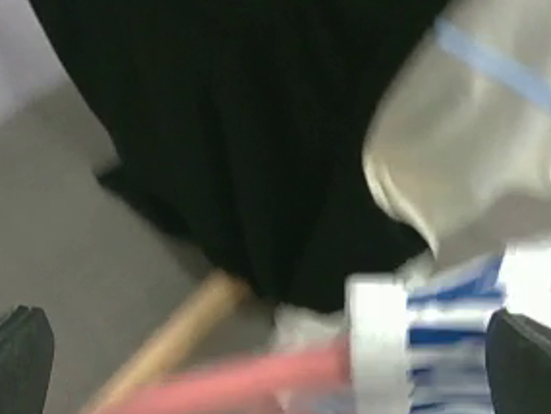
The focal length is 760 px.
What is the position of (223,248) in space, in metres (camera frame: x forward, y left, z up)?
(0.544, 0.037, -0.030)

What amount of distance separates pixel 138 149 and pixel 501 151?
0.25 meters

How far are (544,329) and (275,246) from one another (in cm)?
34.6

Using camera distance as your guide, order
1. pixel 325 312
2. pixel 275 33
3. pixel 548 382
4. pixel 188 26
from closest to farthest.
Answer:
pixel 548 382 < pixel 275 33 < pixel 188 26 < pixel 325 312

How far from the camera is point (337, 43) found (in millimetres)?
290

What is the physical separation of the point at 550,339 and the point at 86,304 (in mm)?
571

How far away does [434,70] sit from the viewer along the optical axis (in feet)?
1.43

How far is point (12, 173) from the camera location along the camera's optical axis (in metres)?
0.71

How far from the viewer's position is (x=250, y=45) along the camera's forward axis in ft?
1.08

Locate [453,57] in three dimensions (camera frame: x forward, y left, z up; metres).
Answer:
(0.414, -0.097, 0.081)

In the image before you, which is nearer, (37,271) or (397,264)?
(397,264)

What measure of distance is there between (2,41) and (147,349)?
0.31 m

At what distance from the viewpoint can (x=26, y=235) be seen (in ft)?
2.23

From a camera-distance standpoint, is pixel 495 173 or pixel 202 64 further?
pixel 495 173

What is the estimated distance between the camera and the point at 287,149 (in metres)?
0.38

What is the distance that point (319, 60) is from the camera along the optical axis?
305mm

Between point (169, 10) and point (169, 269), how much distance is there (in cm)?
34.7

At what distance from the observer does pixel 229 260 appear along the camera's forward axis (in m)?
0.56

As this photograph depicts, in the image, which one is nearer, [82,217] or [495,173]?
[495,173]

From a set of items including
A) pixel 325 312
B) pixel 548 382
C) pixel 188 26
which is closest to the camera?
pixel 548 382

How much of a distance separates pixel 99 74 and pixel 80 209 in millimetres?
246

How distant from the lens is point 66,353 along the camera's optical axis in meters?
0.63

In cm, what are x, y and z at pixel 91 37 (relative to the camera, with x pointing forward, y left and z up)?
(42.9, 10.3, 9.5)
